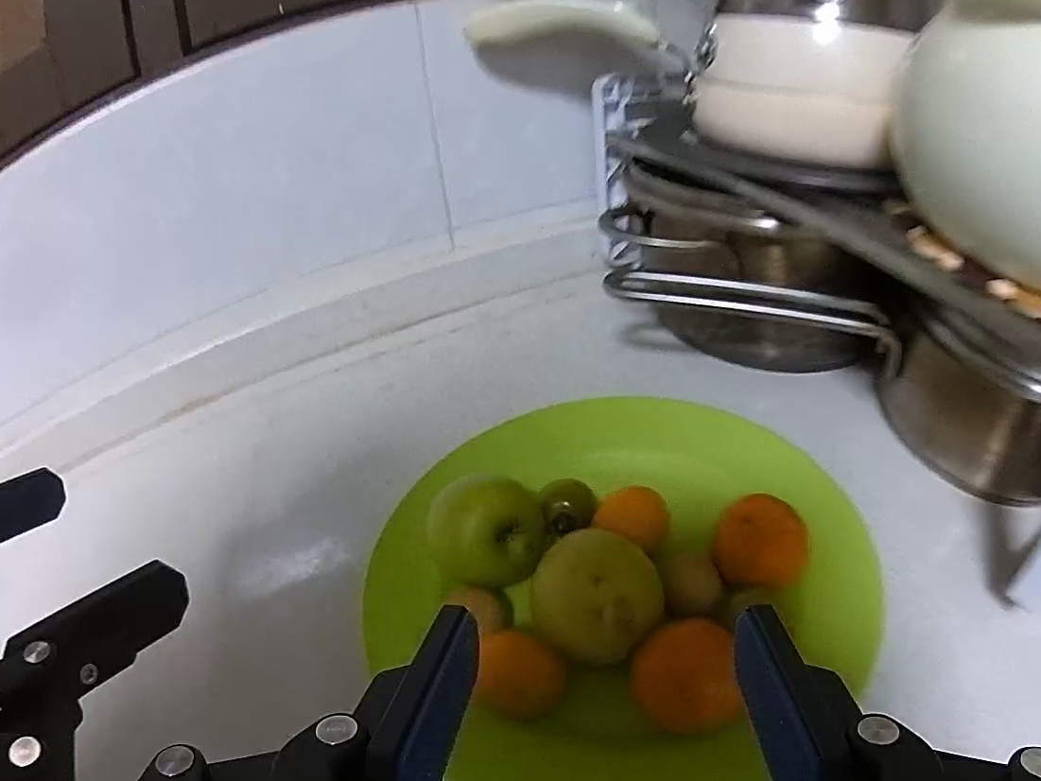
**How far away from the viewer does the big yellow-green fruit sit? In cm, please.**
19.4cm.

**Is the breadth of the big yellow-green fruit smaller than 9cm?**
Yes.

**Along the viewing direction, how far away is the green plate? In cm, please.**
20.7cm.

